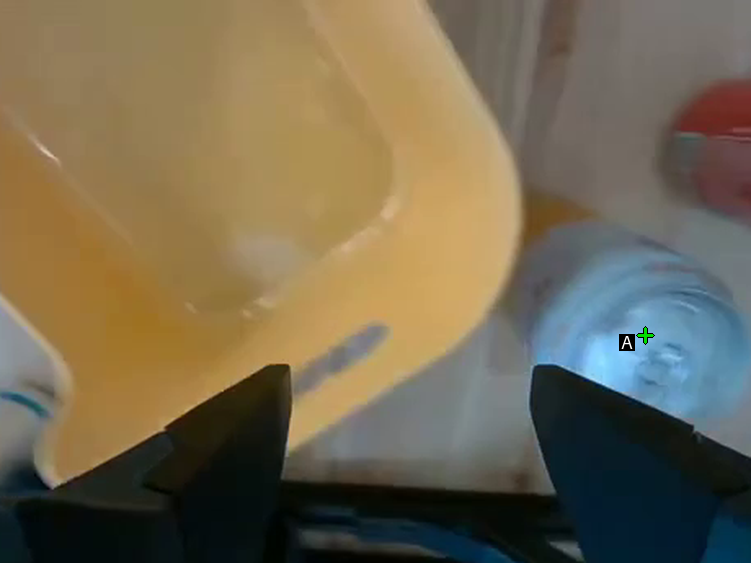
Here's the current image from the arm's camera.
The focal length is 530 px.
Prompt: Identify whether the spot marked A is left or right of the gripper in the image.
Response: right

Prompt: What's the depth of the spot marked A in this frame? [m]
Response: 0.158

